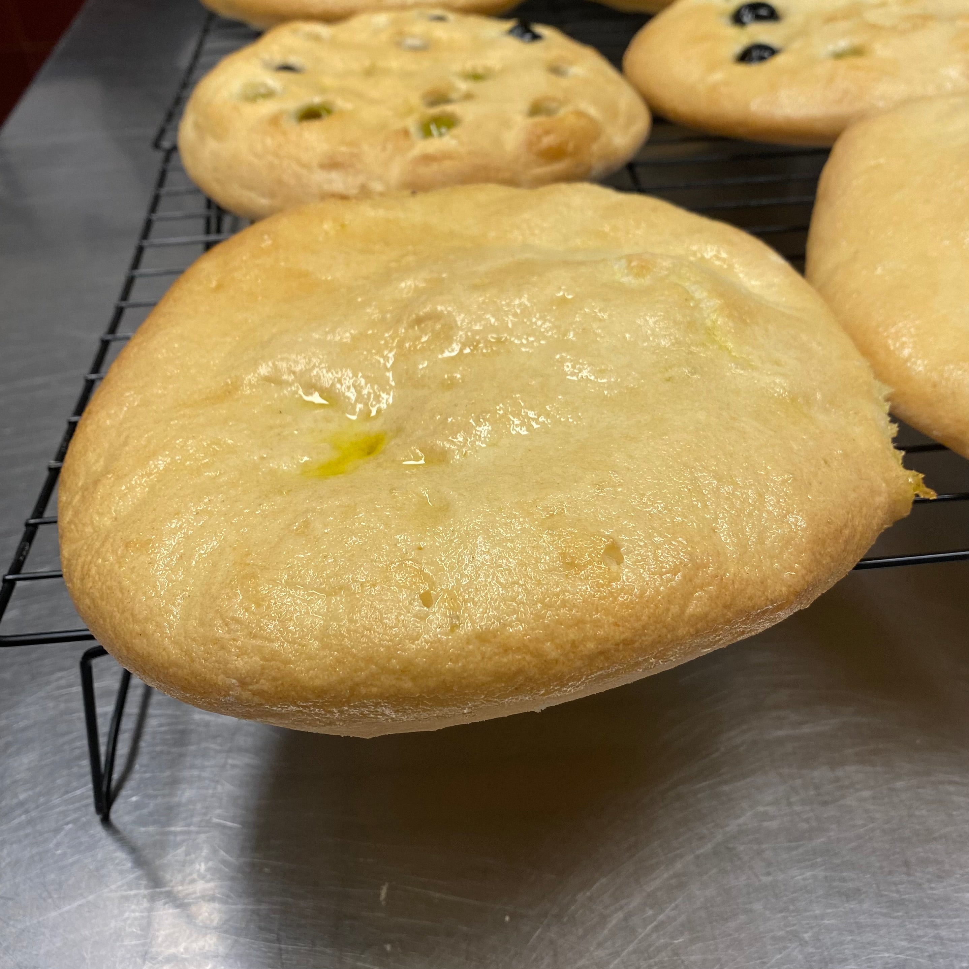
What's farther from the viewpoint: the spot at (x=801, y=30) or the cooling rack leg at (x=92, y=731)?
[A] the cooling rack leg at (x=92, y=731) [B] the spot at (x=801, y=30)
[B] the spot at (x=801, y=30)
How far is the round focaccia loaf at (x=466, y=458) from me, looking through this camera?
[A] 69 cm [B] 44 cm [C] 28 cm
[C] 28 cm
Okay, the spot at (x=506, y=151) versus the spot at (x=582, y=789): which one's closer to the camera?
[A] the spot at (x=506, y=151) [B] the spot at (x=582, y=789)
[B] the spot at (x=582, y=789)
What is the depth value of the spot at (x=561, y=196)?
[A] 22 cm [B] 35 cm
[B] 35 cm
For the log: distance between the cooling rack leg at (x=92, y=731) and the round focaccia loaf at (x=466, y=458)?
[A] 12 cm [B] 8 cm
[A] 12 cm
How far is it from the spot at (x=582, y=789) over to the spot at (x=801, y=30)?
[A] 25 cm [B] 6 cm [C] 12 cm [D] 3 cm
[A] 25 cm
